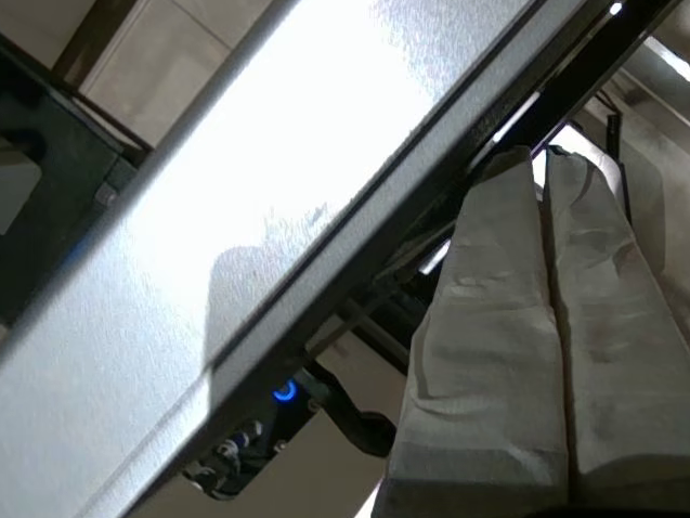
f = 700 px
depth at the silver door at column 294, row 143: 10cm
camera depth of the point at column 353, row 168: 9cm
measured depth of the point at column 113, row 31: 134cm
farther item, the point at column 142, row 2 vs the point at column 351, row 20: the point at column 142, row 2
the point at column 38, row 113 depth: 47cm
the point at column 457, row 67 observed depth: 9cm
the point at column 332, row 54 depth value: 9cm
the point at column 38, row 113 / the silver door at column 294, row 143 distance: 42cm
